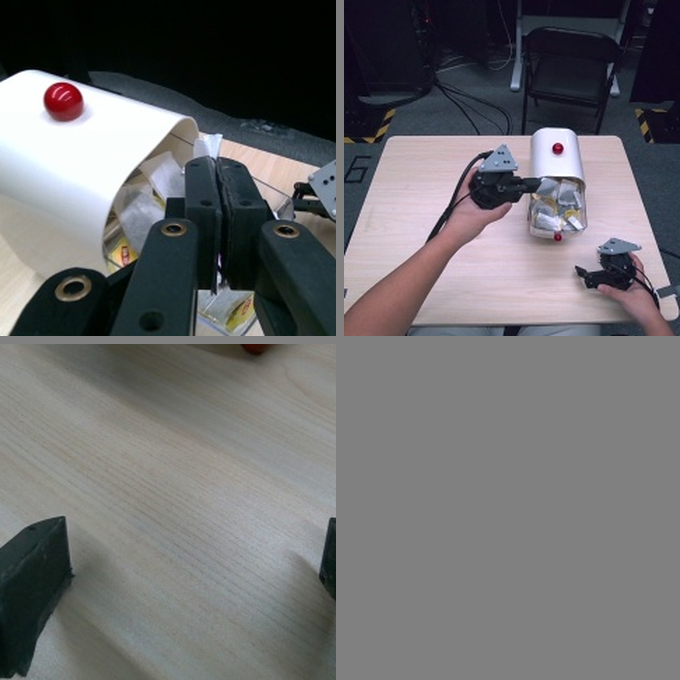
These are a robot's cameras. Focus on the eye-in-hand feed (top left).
- What's the distance from my viewpoint to the red knob at <63, 101> (centimetres)? Just the number.
= 20.1
- Can you estimate how far the thin white packet at <207, 146> is from the white box at <44, 182> (centimetres)? Just the number.
= 11.4
- How far away from the viewer does the white box at <44, 182> sit (centimetres)? Just the number.
= 19.2
- For my lab report, what is the width of the red knob at <63, 101> (centimetres)? Just the number.
= 2.5
